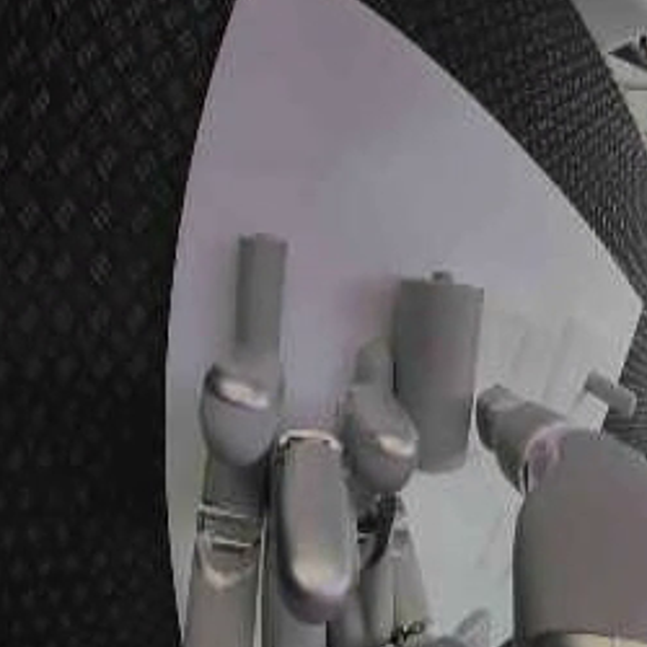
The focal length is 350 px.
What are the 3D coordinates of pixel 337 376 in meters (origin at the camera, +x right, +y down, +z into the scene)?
(0.006, 0.017, 0.138)

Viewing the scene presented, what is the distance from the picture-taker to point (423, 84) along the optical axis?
4.99 inches

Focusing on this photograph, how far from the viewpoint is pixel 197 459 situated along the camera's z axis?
121 millimetres

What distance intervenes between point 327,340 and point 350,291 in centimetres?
1.7

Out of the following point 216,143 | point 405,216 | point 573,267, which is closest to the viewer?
point 216,143

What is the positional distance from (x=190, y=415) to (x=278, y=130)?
0.078 metres

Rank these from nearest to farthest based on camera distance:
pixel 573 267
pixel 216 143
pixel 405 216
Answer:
pixel 216 143, pixel 405 216, pixel 573 267

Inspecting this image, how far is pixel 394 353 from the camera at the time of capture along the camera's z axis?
135 mm

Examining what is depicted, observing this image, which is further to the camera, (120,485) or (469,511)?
(469,511)

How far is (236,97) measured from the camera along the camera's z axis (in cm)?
10.5

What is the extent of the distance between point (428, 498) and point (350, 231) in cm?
12.5

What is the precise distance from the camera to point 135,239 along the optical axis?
10.5 cm

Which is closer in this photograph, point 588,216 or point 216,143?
point 216,143

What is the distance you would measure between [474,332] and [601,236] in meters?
0.178

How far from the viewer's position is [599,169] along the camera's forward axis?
186 millimetres

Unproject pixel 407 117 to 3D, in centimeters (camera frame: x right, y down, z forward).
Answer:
(2.8, -6.4, 12.7)

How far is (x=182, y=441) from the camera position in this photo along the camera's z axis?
0.385 feet

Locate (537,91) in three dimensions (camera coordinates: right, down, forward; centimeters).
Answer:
(10.0, -10.5, 15.1)

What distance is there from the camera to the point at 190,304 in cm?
11.1

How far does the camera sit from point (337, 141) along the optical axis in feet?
0.393

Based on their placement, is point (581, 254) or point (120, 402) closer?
point (120, 402)

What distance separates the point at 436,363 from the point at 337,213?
0.055 m

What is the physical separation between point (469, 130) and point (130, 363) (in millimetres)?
147
